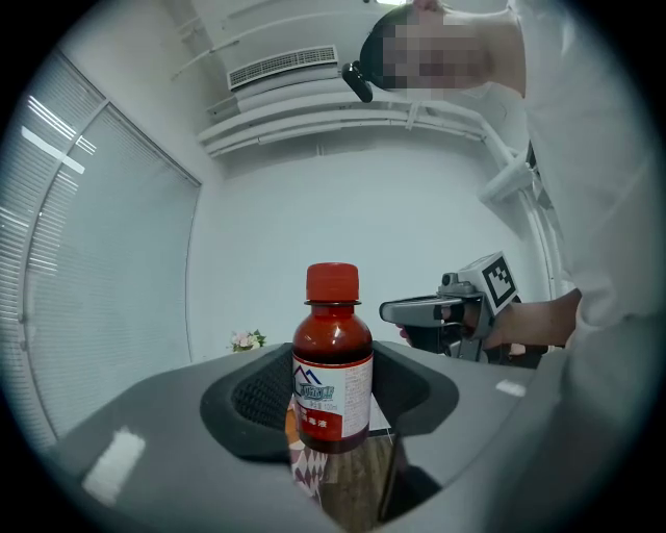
(1) how far is it the point at (406, 148) to the point at (459, 187)
Use m. Tell me briefly.
Solution: Straight line: 0.70 m.
(2) The red cap seen at (333, 279) is how far from the camera? Use m. Tell me briefly.
Solution: Close to 0.09 m.
(3) What is the depth value of the point at (261, 224)? Use m. Tell me briefly.
Solution: 1.28 m or so.
(4) Estimate the camera's range to the point at (459, 187). Use m. Tell me briefly.
Solution: 1.26 m.
(5) Which is the more distant of the point at (455, 153) and the point at (207, 172)? Tell me briefly.
Solution: The point at (455, 153).
